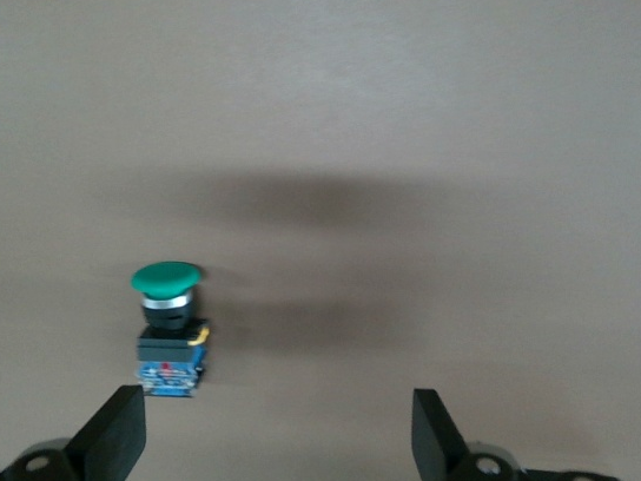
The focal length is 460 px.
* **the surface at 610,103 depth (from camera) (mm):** 253
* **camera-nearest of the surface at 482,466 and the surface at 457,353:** surface at 482,466
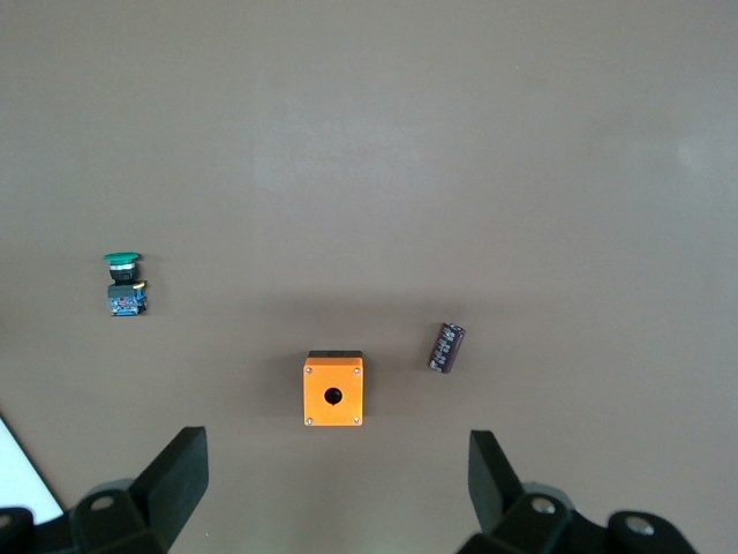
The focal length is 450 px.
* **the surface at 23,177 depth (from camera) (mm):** 557
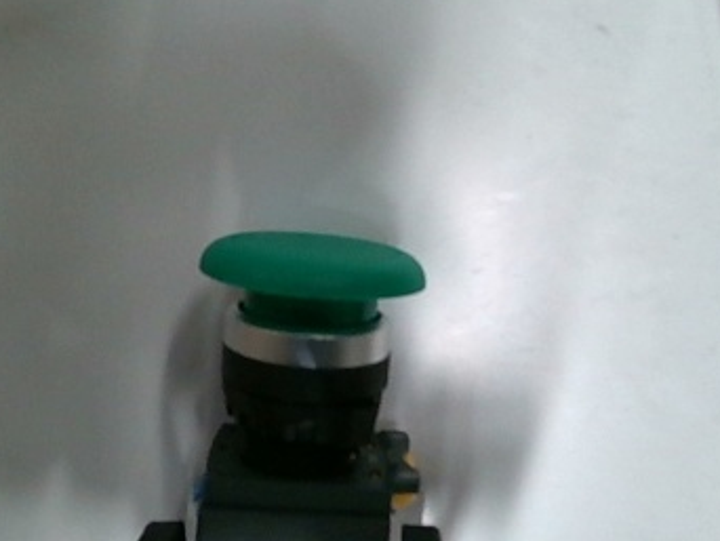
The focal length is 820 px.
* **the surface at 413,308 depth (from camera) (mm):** 166
